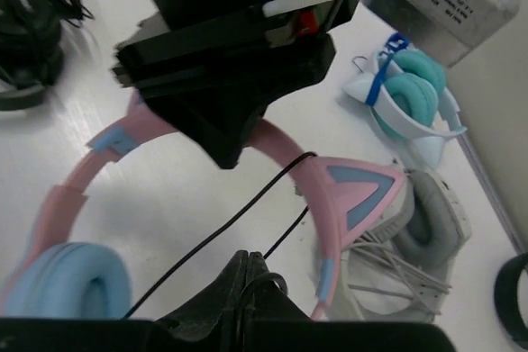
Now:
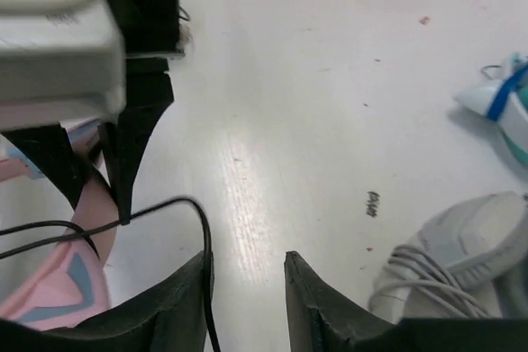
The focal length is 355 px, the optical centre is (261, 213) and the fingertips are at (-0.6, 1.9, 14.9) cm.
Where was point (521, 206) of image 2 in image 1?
[403, 175]
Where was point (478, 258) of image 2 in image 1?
[390, 220]
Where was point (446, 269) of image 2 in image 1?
[370, 231]
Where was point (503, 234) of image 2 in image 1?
[402, 200]
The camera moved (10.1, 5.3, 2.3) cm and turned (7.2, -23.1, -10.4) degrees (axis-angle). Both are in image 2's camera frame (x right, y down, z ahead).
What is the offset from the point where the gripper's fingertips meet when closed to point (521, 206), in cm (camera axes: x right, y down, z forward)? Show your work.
In image 1: (403, 175)
Lens distortion: small
Corrected for the turn = (403, 175) rotated by (-7.2, 23.1, 10.4) degrees = (616, 266)
Shift in x = 616 - 521 = 95 px
Pixels from centre = 616 - 261 = 355 px
Depth = (focal length × move right - pixels from centre × move ahead) / shift = (355 × 10.1 - 355 × 2.3) / 95 = (3585.5 - 816.5) / 95 = 2769 / 95 = 29.1 cm
Right of the camera ≈ 21.6 cm
Down from the camera ≈ -0.6 cm
Offset = (right, down, depth) - fingertips = (21.6, -0.6, 29.1) - (-0.6, 1.9, 14.9) = (22.2, -2.5, 14.2) cm
Would closing now pinch that exact spot? no
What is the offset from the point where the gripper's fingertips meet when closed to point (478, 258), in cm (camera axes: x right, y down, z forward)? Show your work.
In image 1: (390, 220)
Lens distortion: small
Corrected for the turn = (390, 220) rotated by (-7.2, 23.1, 10.4) degrees = (587, 320)
Shift in x = 587 - 478 = 109 px
Pixels from centre = 587 - 261 = 326 px
Depth = (focal length × move right - pixels from centre × move ahead) / shift = (355 × 10.1 - 326 × 2.3) / 109 = (3585.5 - 749.8) / 109 = 2835.7 / 109 = 26.0 cm
Right of the camera ≈ 16.1 cm
Down from the camera ≈ 3.4 cm
Offset = (right, down, depth) - fingertips = (16.1, 3.4, 26.0) - (-0.6, 1.9, 14.9) = (16.7, 1.5, 11.1) cm
Would closing now pinch that exact spot? no
